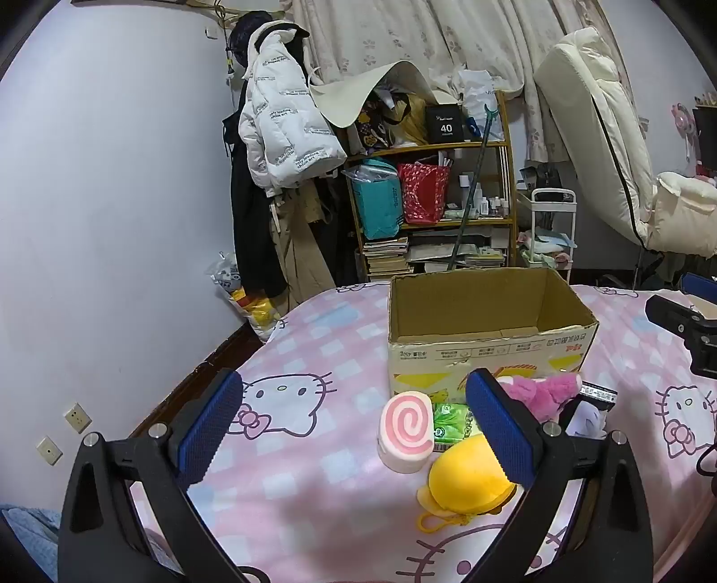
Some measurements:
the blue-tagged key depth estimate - No blue-tagged key in this image.
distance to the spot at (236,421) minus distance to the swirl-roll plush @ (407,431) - 0.10 meters.
